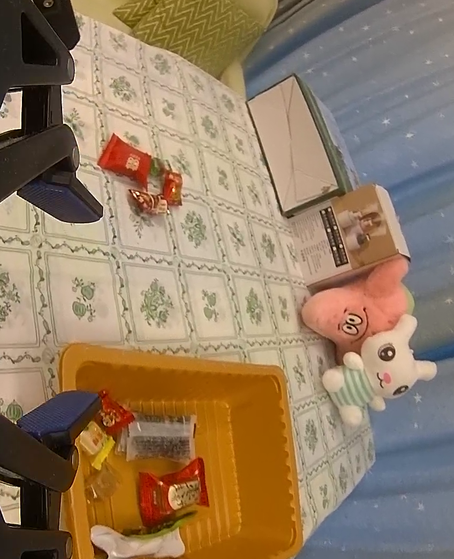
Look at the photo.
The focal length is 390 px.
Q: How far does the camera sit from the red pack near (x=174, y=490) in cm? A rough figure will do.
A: 31
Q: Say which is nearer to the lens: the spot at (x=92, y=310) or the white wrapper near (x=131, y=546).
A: white wrapper near (x=131, y=546)
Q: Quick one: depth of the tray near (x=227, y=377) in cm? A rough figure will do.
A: 38
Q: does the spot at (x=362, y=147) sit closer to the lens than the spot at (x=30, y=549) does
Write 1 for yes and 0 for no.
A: 0
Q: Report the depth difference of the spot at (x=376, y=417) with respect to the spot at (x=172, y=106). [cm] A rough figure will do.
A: 22
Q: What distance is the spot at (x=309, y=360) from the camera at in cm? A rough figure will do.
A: 64
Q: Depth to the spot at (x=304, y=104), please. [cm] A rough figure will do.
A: 73
